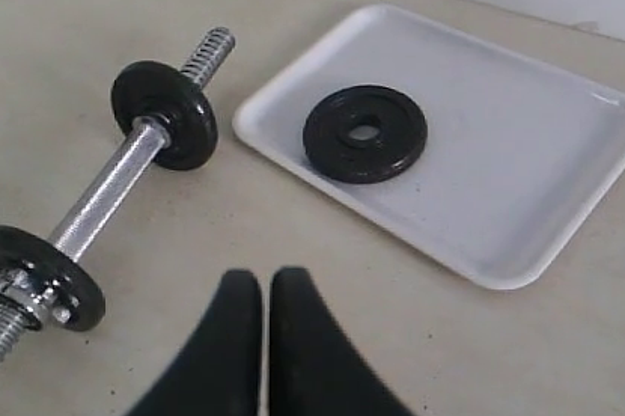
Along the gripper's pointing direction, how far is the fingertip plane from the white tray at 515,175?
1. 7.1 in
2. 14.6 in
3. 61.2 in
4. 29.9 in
2.

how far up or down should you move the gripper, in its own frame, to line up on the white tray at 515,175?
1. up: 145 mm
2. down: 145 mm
2.

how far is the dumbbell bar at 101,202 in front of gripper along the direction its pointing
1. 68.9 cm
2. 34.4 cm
2.

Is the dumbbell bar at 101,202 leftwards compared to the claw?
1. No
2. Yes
2.

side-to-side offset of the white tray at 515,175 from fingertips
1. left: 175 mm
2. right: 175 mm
2.

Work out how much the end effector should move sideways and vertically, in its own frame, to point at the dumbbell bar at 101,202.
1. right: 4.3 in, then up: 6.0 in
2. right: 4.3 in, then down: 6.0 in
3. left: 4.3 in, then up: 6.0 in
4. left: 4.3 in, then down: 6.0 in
4.

